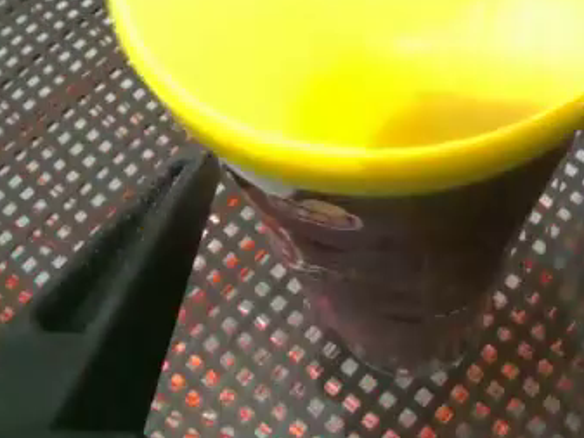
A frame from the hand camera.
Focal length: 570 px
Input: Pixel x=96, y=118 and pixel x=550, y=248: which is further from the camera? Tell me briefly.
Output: Farther: pixel x=96, y=118
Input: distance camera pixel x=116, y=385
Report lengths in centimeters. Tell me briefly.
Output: 8.8 centimetres or so.
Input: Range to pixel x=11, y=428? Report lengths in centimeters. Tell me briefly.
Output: About 7.3 centimetres.
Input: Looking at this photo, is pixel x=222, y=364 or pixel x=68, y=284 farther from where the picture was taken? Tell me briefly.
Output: Looks like pixel x=222, y=364.
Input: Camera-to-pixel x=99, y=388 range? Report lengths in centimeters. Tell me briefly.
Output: 8.4 centimetres from the camera.
